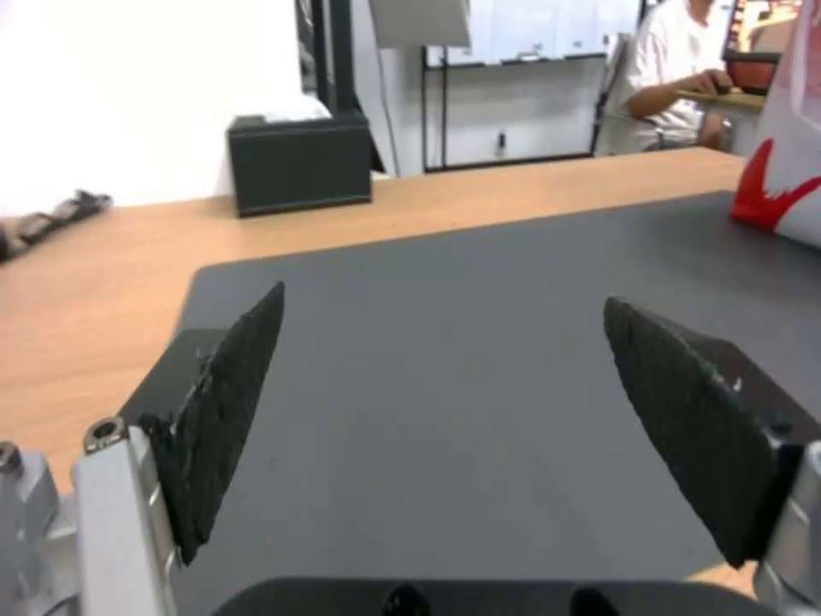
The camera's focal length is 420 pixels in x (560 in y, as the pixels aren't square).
Report the longest visible dimension of the black box at (x=312, y=163). Measure in inches. Format: JSON
Answer:
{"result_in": 7.7}
Next, the distance between the black box at (x=312, y=163) and the bag at (x=779, y=195). Measure in inches. Format: JSON
Answer:
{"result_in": 23.6}
